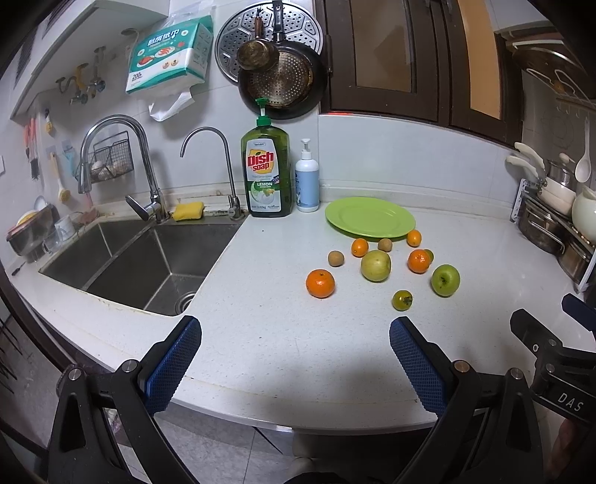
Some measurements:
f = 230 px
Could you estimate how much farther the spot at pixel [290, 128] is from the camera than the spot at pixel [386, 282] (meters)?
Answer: 0.198 m
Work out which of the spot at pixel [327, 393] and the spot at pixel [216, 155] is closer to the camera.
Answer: the spot at pixel [327, 393]
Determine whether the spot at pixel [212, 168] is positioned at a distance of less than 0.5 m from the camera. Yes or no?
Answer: no
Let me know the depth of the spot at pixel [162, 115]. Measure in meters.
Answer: 0.489 m
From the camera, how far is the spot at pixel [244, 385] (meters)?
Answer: 0.219 m
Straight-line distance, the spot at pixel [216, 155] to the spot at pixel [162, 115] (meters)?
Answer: 0.218 m
